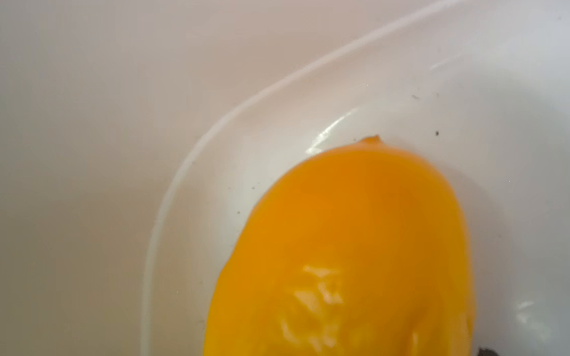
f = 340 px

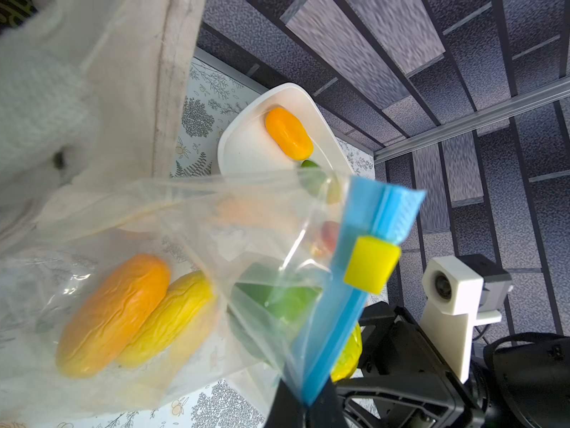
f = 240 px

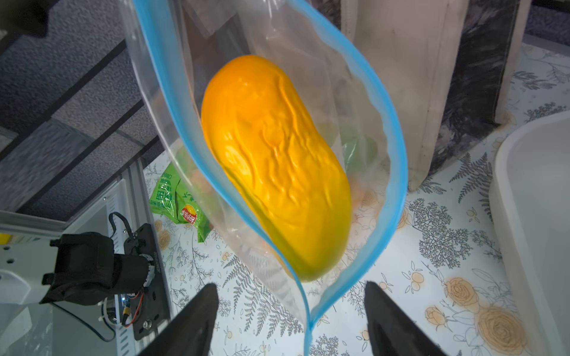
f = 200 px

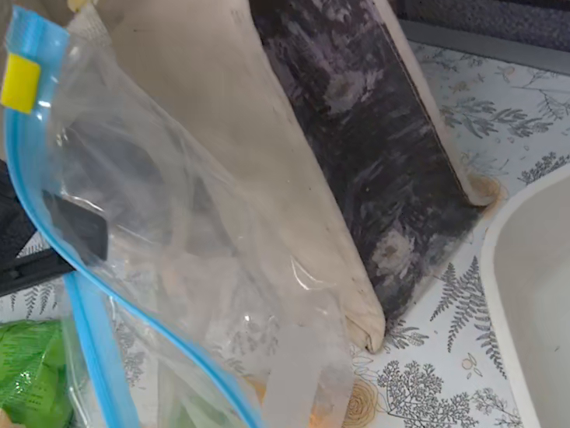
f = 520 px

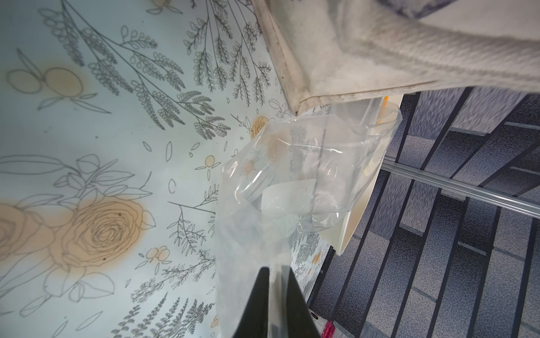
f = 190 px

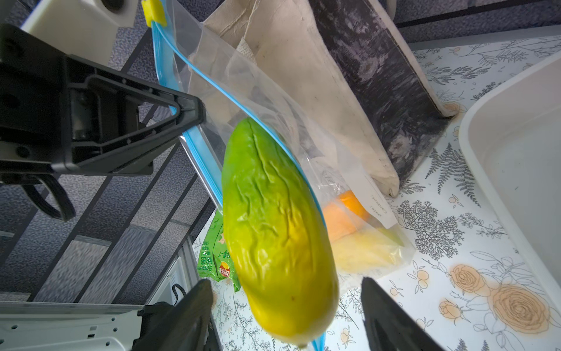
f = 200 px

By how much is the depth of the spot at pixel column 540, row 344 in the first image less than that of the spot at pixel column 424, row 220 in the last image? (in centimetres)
19.0
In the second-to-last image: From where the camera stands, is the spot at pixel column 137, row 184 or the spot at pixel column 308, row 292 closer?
spot at pixel column 137, row 184
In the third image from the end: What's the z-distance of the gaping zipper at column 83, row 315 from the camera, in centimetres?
18.3
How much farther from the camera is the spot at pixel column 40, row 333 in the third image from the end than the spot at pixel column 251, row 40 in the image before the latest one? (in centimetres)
33.1
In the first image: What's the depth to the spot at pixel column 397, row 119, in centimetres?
9.5
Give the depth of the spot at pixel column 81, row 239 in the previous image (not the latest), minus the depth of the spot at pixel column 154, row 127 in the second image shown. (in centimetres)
-5.9
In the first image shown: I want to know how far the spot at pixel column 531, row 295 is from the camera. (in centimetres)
8.7
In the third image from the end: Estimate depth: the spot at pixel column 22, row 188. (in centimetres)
17.8
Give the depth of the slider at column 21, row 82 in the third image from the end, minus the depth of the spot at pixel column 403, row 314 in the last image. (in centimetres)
10.3
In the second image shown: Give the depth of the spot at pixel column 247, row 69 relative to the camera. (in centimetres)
49.4
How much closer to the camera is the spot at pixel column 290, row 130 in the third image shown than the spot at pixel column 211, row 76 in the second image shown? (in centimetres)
33.5
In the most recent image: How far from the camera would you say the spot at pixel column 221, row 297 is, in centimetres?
46.6
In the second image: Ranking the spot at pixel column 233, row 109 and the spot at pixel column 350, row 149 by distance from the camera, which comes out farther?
spot at pixel column 350, row 149
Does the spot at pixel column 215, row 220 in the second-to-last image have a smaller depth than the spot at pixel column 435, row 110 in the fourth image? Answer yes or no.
yes
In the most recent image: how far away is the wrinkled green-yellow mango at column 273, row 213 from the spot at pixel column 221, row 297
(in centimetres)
46.9
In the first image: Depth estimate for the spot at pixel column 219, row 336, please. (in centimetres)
8.0
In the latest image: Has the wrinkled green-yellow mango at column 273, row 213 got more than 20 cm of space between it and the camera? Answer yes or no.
no
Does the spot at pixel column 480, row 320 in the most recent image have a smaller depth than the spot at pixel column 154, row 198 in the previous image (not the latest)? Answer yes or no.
no
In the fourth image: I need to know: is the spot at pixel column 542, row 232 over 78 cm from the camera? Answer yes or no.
no
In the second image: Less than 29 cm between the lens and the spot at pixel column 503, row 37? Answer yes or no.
no
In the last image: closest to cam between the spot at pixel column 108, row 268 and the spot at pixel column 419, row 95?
spot at pixel column 419, row 95
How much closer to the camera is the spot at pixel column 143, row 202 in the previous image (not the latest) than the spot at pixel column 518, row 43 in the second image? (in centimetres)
31.1
